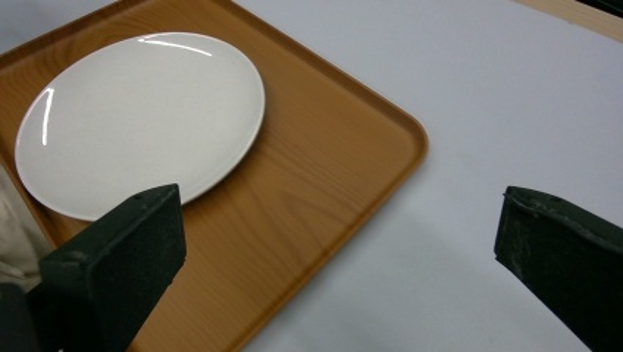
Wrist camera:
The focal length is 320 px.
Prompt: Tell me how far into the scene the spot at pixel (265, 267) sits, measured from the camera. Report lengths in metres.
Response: The spot at pixel (265, 267) sits about 0.219 m away.

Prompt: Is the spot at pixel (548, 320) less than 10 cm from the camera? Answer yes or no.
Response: no

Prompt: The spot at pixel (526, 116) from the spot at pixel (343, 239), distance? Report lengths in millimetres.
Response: Estimated: 208 mm.

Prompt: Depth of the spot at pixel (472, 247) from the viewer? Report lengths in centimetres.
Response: Its depth is about 22.5 cm.

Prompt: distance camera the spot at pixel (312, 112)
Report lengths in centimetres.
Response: Around 28.9 cm.

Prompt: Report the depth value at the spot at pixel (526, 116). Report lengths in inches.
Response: 11.3 in from the camera.

